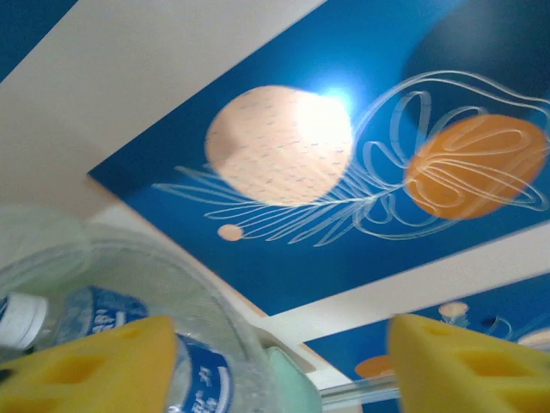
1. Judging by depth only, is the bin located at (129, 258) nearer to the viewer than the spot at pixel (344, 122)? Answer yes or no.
Yes
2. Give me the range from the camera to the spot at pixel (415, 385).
Approx. 7.8 centimeters
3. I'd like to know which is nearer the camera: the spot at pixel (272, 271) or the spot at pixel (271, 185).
The spot at pixel (271, 185)
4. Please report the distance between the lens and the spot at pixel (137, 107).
Approx. 36.9 centimeters
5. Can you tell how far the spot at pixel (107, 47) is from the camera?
Approx. 32.7 centimeters
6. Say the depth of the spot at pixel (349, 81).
Approx. 34.6 centimeters
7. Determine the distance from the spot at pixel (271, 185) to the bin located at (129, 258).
Approx. 22.1 centimeters
